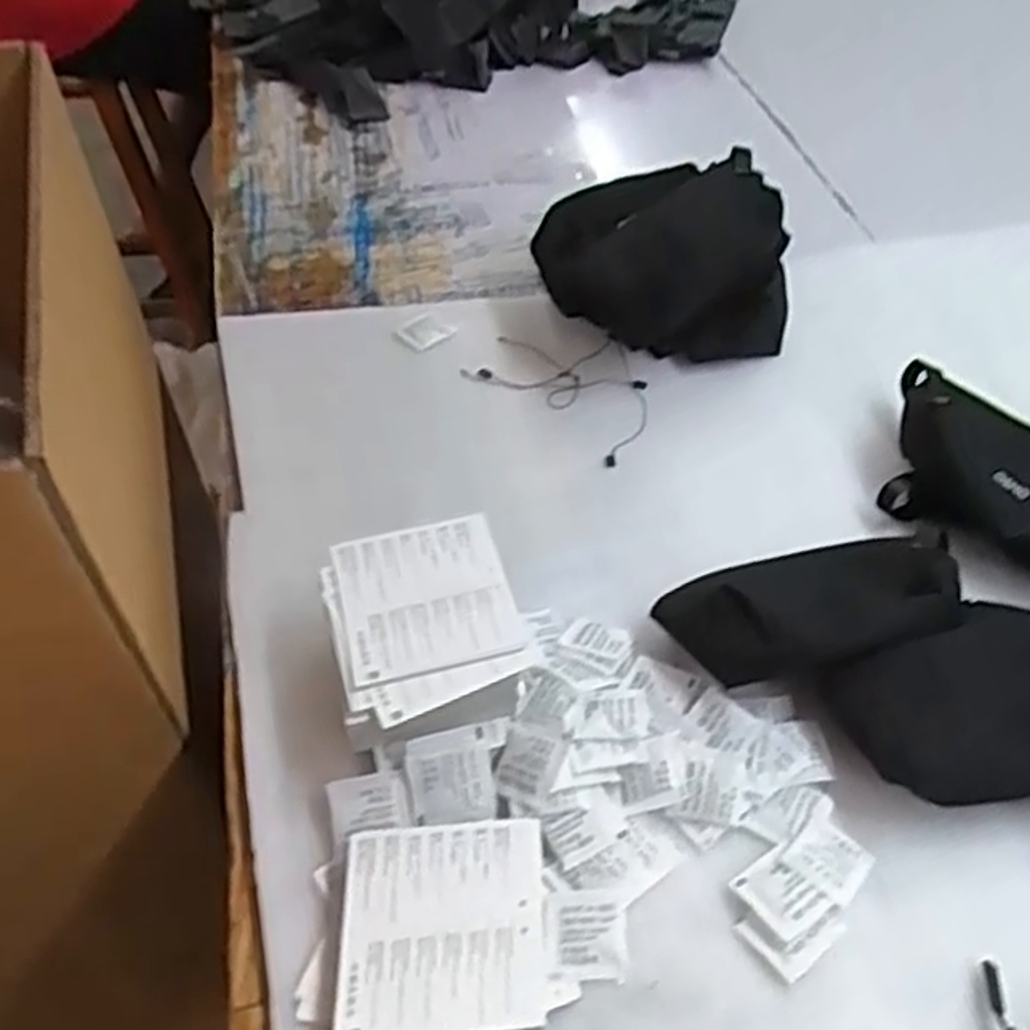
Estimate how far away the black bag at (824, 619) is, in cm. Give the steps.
Endpoints: (668, 634), (958, 566)
Real span ~ 17.9 cm
Apparent span = sqrt((958 - 668)**2 + (634 - 566)**2) = 298 px
Focal length ~ 980 px
Distance = focal length * real span / apparent span = 980 * 17.9 / 298 = 58.9 cm
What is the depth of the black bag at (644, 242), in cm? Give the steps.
Endpoints: (530, 245), (789, 245)
Real span ~ 21.6 cm
Apparent span = 789 - 530 = 259 px
Distance = focal length * real span / apparent span = 980 * 21.6 / 259 = 81.7 cm
